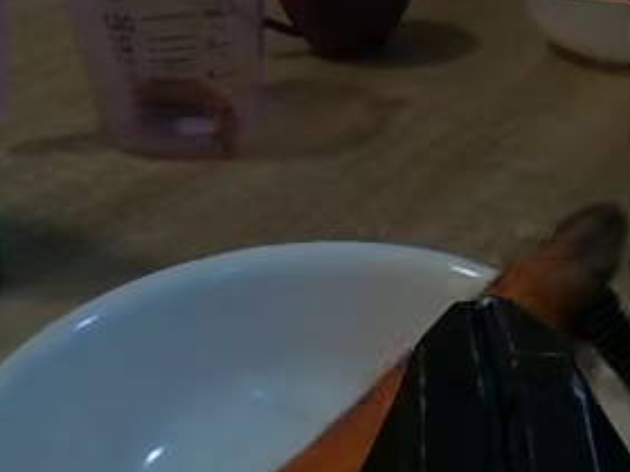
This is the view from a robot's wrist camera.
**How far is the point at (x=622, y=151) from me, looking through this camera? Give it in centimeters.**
42.9

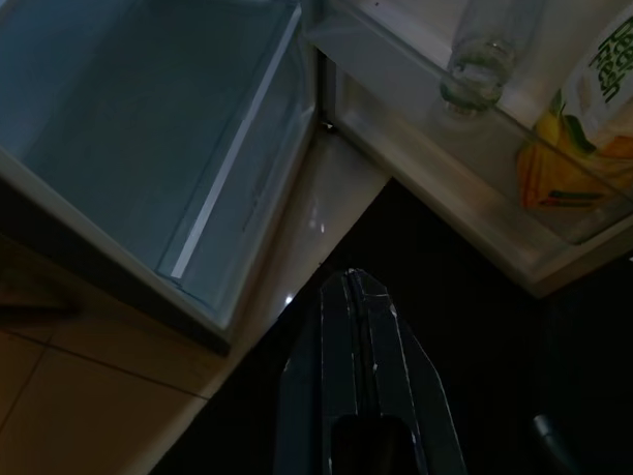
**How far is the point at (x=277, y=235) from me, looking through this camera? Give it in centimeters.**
76.6

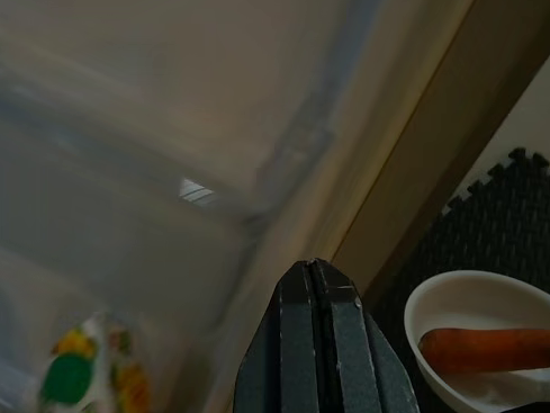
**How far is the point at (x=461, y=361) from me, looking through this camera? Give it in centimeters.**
36.4

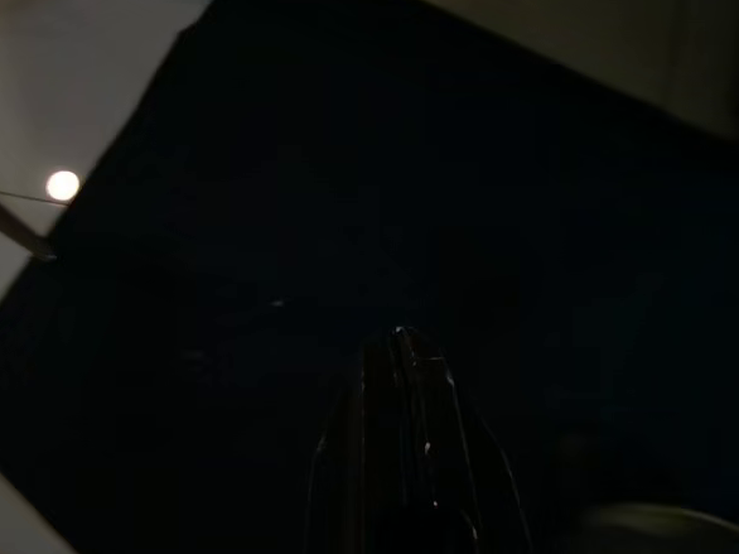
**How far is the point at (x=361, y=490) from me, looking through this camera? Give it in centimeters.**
7.1

